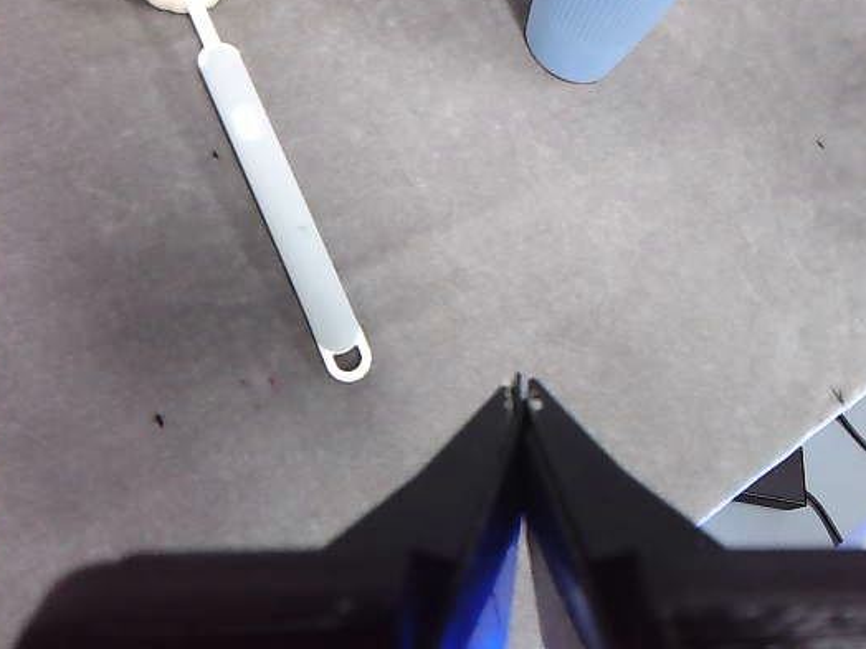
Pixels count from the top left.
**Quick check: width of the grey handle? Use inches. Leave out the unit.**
0.7

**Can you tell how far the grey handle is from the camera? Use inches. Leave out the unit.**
12.8

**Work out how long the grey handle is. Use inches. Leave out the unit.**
6.6

